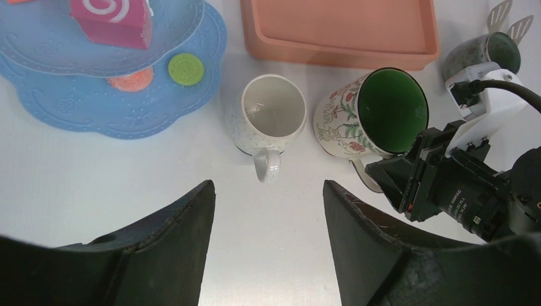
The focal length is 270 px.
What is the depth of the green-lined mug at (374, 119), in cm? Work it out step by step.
Real size ≈ 13.1 cm
Opposite edges: (342, 158), (411, 76)
Size in pixels = sqrt((411 - 342)^2 + (158 - 76)^2) = 107 px
Distance = focal length * real size / size in pixels = 270 * 13.1 / 107 = 33.1 cm
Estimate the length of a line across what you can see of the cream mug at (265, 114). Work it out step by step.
Real size ≈ 10.2 cm
Opposite edges: (245, 153), (285, 77)
Size in pixels = sqrt((285 - 245)^2 + (153 - 77)^2) = 86 px
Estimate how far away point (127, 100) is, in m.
0.340
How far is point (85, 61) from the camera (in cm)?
23.6
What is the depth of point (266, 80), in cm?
31.7
